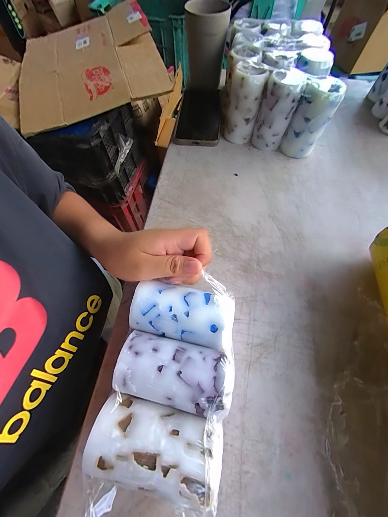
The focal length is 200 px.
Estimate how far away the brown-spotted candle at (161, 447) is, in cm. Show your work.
Opposite edges: (87, 438), (221, 472)
Physical size ≈ 10.8 cm
Apparent size = sqrt((221 - 87)^2 + (472 - 438)^2) = 138 px
Depth = focal length * physical size / apparent size = 200 * 10.8 / 138 = 15.7 cm
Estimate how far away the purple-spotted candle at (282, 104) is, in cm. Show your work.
Opposite edges: (291, 68), (264, 151)
Physical size ≈ 13.4 cm
Apparent size = sqrt((291 - 264)^2 + (151 - 68)^2) = 87 px
Depth = focal length * physical size / apparent size = 200 * 13.4 / 87 = 30.8 cm
